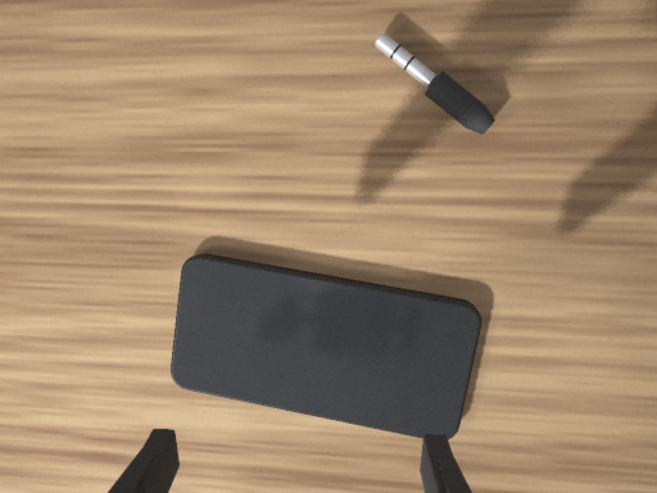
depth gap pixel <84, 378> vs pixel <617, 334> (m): 0.032
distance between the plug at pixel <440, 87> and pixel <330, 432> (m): 0.168
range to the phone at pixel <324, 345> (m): 0.196
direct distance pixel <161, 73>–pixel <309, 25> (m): 0.073
